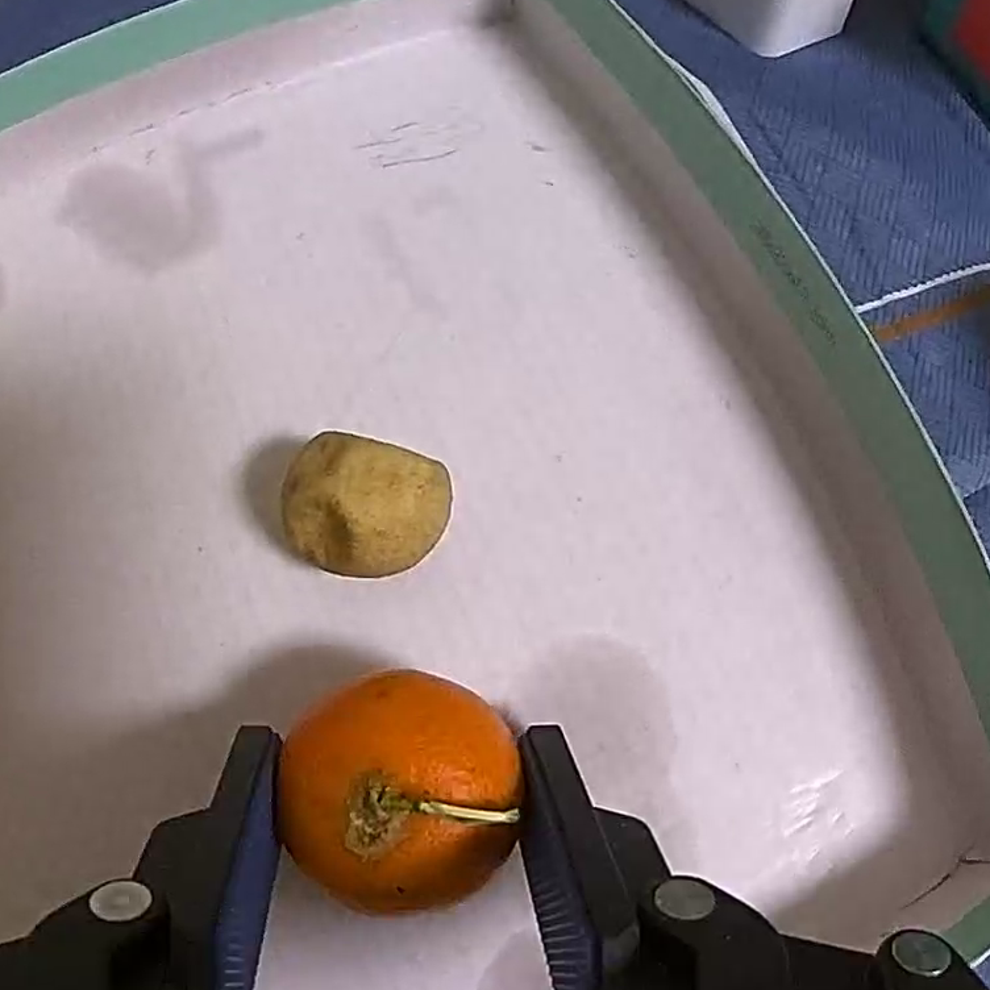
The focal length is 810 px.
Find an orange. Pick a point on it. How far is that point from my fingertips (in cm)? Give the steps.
Where the fingertips would meet: at (397, 763), depth ≈ 12.9 cm
Orange: at (398, 776), depth ≈ 10.1 cm
Forward = object depth − fingertip depth = 10.1 − 12.9 = -2.8 cm
Right of the fingertips ≈ 0.0 cm
Down from the fingertips ≈ -0.6 cm
Straight-line distance = √(forward² + right² + down²) = √((-2.8)² + 0.0² + (-0.6)²) = 2.9 cm
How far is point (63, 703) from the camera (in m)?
0.135
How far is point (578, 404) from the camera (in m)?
0.146
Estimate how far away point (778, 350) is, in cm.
13.9
